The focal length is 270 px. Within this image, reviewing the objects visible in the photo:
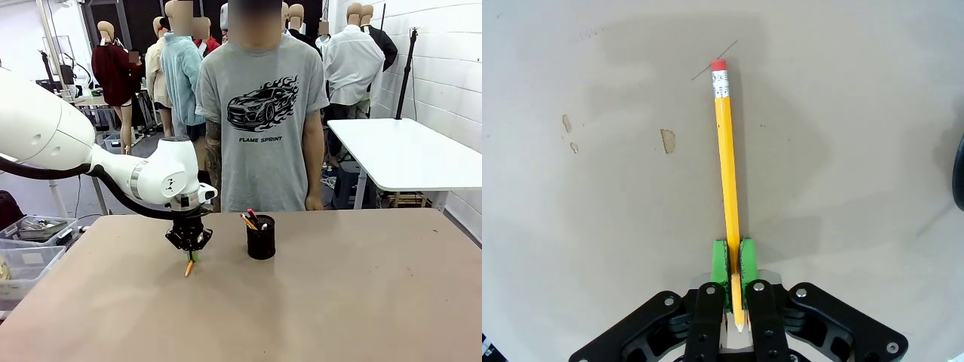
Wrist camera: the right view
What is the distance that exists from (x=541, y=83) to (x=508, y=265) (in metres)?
0.160

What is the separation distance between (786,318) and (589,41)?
6.25 inches

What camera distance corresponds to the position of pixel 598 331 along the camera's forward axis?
198mm

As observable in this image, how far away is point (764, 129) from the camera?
0.430 feet

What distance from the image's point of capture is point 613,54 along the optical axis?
117 millimetres

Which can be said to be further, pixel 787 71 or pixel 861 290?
pixel 861 290

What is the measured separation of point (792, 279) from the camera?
0.549 ft

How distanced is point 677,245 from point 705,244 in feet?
0.055

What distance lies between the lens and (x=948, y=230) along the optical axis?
15.4 centimetres

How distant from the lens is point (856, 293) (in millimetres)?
174

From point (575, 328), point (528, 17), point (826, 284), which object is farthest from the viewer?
point (575, 328)

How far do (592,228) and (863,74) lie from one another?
178 millimetres

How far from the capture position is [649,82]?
123mm

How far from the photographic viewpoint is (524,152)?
0.137 metres

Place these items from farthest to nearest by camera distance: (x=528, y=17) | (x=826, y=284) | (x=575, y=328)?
(x=575, y=328), (x=826, y=284), (x=528, y=17)

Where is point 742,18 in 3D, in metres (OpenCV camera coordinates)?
(0.009, -0.077, 0.111)

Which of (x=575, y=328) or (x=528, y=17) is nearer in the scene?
(x=528, y=17)

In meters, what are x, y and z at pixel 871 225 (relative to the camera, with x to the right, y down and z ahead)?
(0.092, 0.026, 0.151)

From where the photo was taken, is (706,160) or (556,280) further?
(556,280)

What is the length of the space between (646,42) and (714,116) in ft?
0.164

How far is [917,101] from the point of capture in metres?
0.121

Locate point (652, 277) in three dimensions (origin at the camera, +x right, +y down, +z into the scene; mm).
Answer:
(-46, 61, 169)

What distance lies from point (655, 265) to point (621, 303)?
0.052m
